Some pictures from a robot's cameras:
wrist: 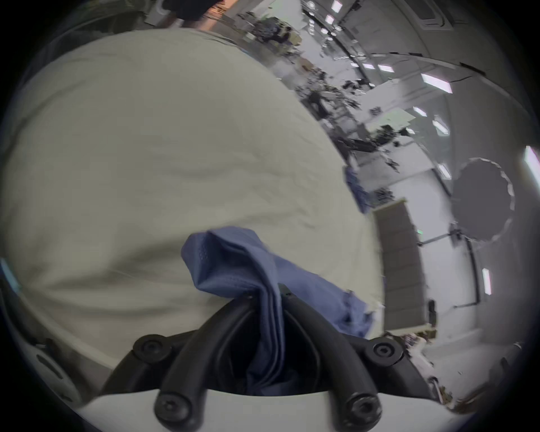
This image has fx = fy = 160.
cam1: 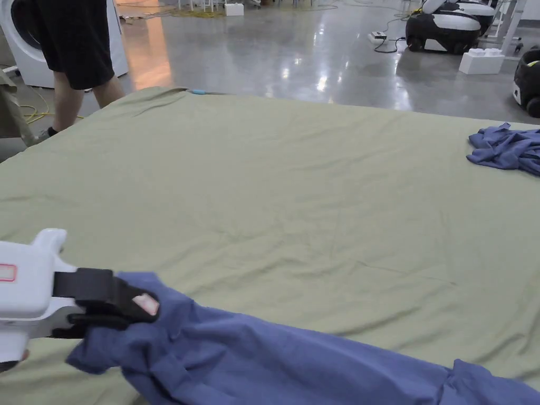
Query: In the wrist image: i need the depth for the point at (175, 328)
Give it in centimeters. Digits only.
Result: 11.9
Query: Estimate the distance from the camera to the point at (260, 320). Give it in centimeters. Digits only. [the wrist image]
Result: 8.0
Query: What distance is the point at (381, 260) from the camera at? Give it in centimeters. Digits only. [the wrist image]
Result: 105.3
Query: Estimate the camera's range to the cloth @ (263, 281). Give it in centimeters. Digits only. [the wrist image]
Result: 9.7
